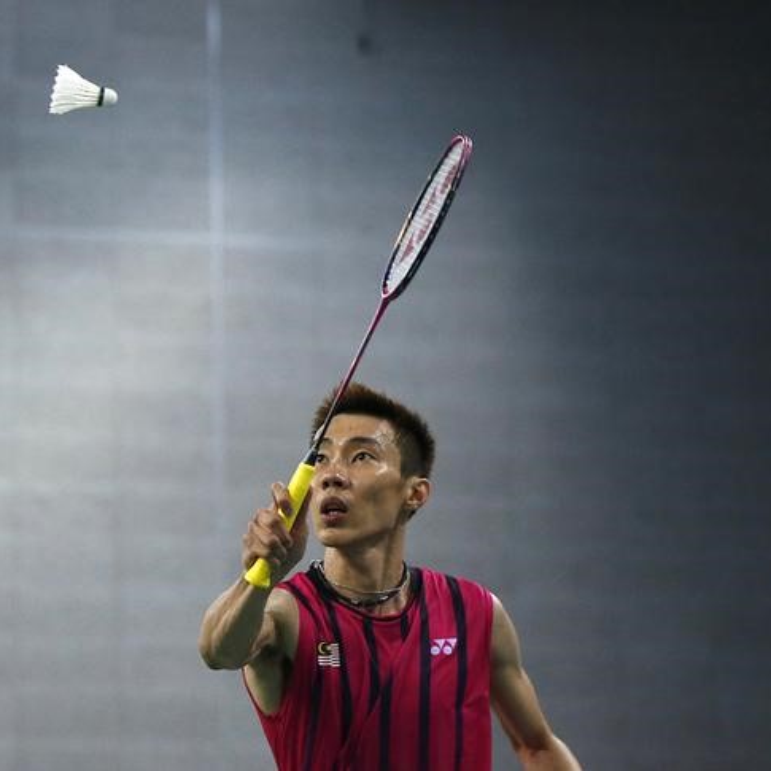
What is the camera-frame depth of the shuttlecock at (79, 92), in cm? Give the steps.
Edges: (50, 94), (118, 94)
Physical size parallel to the image plane: about 20.1 cm
Apparent size = 118 - 50 = 68 px
Focal length: about 3340 px
Depth = focal length * physical size / apparent size = 3340 * 20.1 / 68 = 987.3 cm
